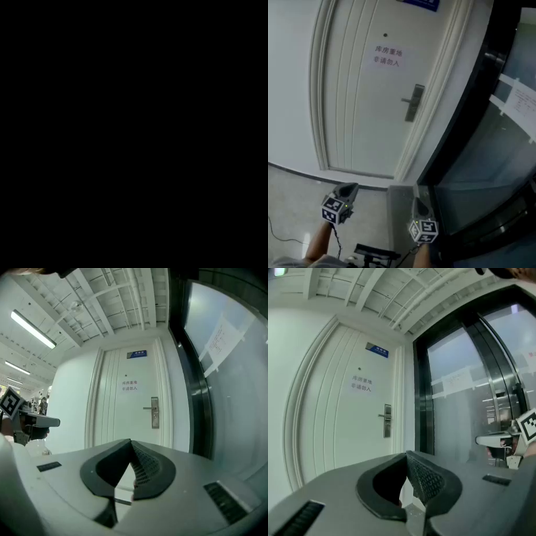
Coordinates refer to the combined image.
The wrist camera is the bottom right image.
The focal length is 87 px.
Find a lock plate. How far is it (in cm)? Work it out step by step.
Position in the image: (387, 421)
Opposite edges: (385, 404), (385, 437)
Apparent size = 437 − 404 = 33 px
True size ≈ 33.4 cm
Depth = focal length × true size ÷ apparent size = 87 × 33.4 ÷ 33 = 88.1 cm
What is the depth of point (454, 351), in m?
0.892
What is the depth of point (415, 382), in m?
1.191
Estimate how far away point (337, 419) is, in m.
0.582
